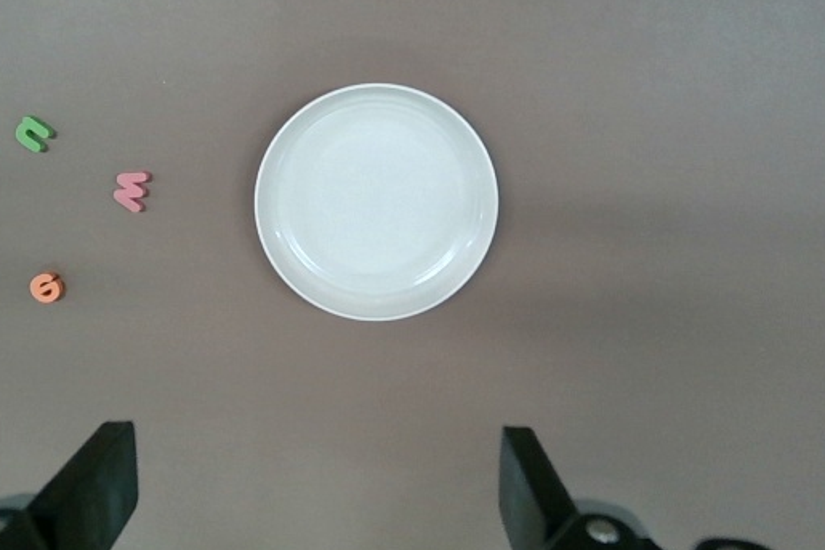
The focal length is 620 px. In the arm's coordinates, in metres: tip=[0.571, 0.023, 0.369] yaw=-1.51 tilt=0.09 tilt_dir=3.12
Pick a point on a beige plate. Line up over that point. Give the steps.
Beige plate: at (378, 199)
Where the gripper would land: (350, 194)
Error right in the picture ~ 0.024 m
Error up in the picture ~ -0.004 m
Picture right, in the arm's axes = (cos(yaw), sin(yaw)) = (cos(-1.51), sin(-1.51)) = (0.061, -0.998)
Picture up, in the arm's axes = (-sin(yaw), cos(yaw)) = (0.998, 0.061)
Move = error right * picture right + error up * picture up = 0.024 * (0.061, -0.998) + (-0.004) * (0.998, 0.061) = (-0.003, -0.024) m
Target = tip + move = (0.571, 0.023) + (-0.003, -0.024) = (0.568, -0.001) m
Length of the move = sqrt((-0.003)**2 + (-0.024)**2) = 0.024 m
Lined up before moving (within 0.02 m)? 0.024 >= 0.02, so no
